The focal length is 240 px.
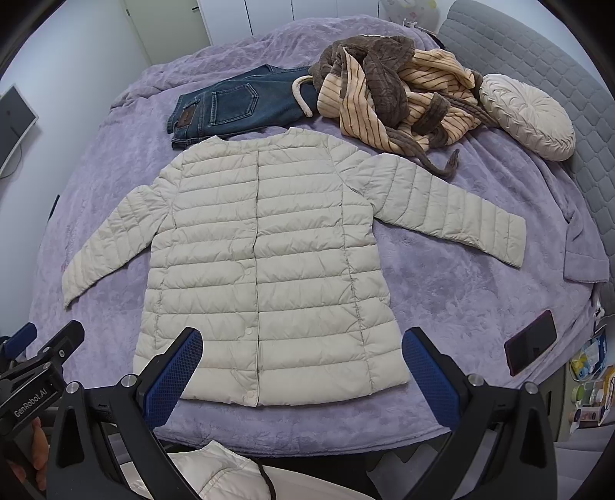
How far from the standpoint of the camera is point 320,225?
0.380 m

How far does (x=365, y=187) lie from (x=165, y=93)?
3.154 ft

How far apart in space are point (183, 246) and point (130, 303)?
0.176 meters

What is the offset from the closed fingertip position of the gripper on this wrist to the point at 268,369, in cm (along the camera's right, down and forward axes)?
(-4.6, 10.9, 16.7)

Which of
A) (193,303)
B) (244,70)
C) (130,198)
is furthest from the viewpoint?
(244,70)

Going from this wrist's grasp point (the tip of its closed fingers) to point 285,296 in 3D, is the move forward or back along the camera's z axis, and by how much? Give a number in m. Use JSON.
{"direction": "forward", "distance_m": 0.213}

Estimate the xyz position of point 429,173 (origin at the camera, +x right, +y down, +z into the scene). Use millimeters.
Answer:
(269, -186, 421)

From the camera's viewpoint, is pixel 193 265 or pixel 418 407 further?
pixel 193 265

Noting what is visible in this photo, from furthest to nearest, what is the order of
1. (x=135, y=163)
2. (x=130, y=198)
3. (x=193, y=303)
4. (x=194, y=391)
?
(x=135, y=163) > (x=130, y=198) > (x=193, y=303) > (x=194, y=391)

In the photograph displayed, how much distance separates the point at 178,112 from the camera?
57.4 centimetres

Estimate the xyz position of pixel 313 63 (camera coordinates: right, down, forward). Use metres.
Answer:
(0.037, -0.643, 0.563)

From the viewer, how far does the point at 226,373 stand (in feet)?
0.955

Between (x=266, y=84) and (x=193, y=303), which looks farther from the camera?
(x=266, y=84)

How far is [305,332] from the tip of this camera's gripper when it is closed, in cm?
20.1

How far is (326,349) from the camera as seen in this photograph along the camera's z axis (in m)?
0.305

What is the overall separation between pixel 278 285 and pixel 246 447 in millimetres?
262

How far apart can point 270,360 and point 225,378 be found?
0.071 m

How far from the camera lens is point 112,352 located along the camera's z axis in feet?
1.117

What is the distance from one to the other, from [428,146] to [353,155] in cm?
19.9

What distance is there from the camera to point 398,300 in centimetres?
35.3

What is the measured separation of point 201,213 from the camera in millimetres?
414

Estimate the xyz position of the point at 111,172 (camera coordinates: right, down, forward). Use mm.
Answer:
(-616, -288, 538)

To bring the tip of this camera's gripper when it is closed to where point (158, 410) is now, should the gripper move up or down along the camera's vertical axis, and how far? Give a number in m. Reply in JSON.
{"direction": "down", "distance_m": 0.018}

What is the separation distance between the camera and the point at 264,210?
1.340ft

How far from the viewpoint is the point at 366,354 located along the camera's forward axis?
0.298 metres

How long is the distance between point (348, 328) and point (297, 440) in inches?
7.29

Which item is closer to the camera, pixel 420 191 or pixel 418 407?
pixel 418 407
